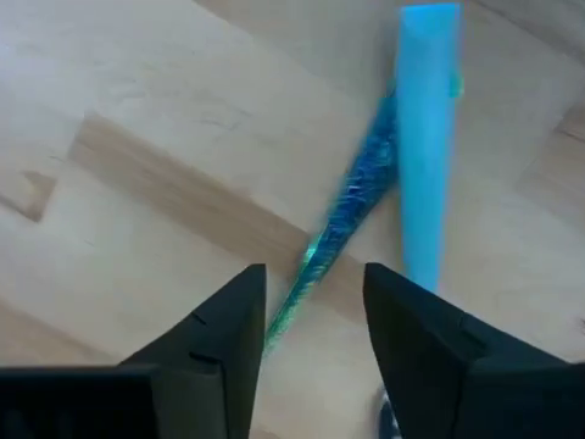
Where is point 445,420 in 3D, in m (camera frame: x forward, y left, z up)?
(0.067, -0.026, -0.034)

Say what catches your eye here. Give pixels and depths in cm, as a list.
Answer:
- pale blue handle (428, 145): 11.5 cm

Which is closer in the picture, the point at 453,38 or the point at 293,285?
the point at 453,38

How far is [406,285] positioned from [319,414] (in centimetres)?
7.6

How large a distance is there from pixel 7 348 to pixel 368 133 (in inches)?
5.85

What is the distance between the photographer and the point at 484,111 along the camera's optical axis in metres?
0.120

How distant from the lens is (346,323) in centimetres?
13.5

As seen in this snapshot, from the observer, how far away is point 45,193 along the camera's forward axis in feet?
0.431

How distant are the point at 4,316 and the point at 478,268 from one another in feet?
0.542

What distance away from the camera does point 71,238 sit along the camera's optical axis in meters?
0.134

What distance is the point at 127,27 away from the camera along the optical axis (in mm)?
120

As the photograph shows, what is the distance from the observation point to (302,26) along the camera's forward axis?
0.118m

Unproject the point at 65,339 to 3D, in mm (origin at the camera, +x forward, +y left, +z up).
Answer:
(141, 82, -43)

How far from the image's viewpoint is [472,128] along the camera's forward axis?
0.121 m

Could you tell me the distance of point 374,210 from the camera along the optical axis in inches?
5.00

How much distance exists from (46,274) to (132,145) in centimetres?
5.6
